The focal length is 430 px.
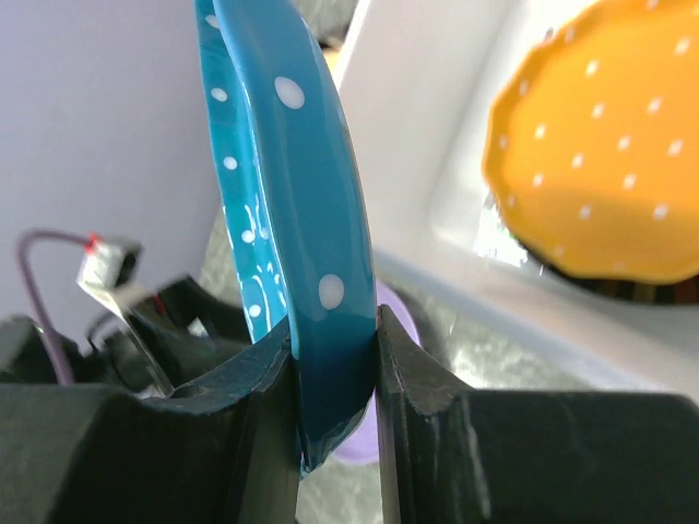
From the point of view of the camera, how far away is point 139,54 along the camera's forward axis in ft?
2.089

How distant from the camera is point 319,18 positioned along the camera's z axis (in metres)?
0.631

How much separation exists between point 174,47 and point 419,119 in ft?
1.622

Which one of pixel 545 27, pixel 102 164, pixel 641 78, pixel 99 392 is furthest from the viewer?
pixel 102 164

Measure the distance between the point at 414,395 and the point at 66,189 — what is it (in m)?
0.721

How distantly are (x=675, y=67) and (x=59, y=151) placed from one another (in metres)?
0.716

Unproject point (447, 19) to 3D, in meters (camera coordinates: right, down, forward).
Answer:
(0.074, -0.198, 0.351)

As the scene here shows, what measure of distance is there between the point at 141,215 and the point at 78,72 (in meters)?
0.224

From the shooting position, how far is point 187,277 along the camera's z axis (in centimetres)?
44.9

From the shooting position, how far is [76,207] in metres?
0.645

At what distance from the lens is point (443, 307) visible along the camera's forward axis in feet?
1.406

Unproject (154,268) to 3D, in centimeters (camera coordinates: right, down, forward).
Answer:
(-35.8, 1.5, 75.3)

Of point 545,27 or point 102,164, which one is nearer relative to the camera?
point 545,27

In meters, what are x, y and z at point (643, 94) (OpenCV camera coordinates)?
(0.186, -0.108, 0.276)

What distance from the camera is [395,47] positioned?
33.5 centimetres

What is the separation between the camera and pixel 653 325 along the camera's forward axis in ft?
0.905

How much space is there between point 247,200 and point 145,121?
1.820 ft

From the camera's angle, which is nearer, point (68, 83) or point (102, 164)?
point (68, 83)

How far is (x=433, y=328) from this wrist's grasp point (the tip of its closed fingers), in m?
0.300

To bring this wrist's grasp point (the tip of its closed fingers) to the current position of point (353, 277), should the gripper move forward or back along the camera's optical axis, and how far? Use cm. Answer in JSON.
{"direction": "back", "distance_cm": 4.2}

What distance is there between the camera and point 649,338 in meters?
0.266

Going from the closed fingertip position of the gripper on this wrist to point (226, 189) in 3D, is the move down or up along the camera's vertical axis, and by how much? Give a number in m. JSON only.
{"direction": "up", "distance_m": 0.056}

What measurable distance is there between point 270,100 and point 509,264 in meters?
0.306

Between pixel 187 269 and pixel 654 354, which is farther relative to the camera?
pixel 187 269

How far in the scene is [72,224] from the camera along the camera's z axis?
0.649 metres

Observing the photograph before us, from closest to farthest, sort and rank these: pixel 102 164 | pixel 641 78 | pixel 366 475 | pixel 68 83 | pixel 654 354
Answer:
pixel 654 354 → pixel 641 78 → pixel 366 475 → pixel 68 83 → pixel 102 164

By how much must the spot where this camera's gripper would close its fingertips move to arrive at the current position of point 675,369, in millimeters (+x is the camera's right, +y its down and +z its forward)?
(162, 36, 60)
